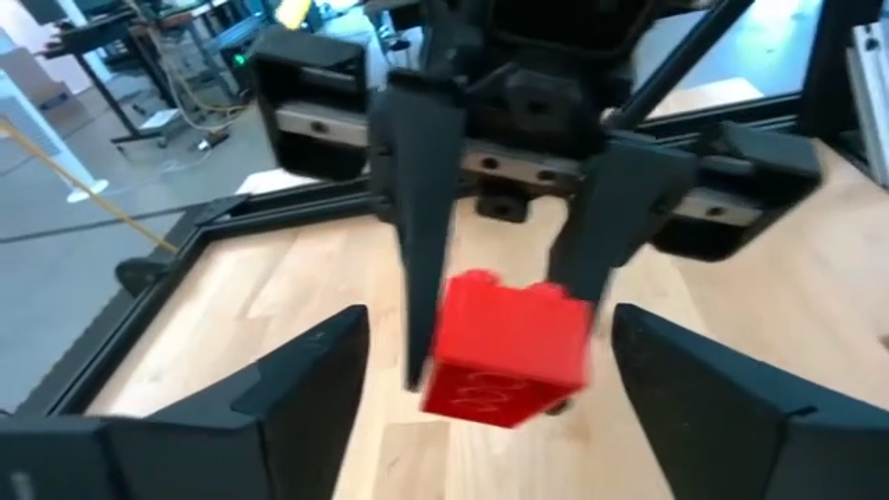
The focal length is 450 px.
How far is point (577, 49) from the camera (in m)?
0.140
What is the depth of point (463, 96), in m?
0.148
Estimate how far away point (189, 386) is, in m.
0.404
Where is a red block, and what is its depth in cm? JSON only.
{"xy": [510, 349], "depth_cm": 9.6}
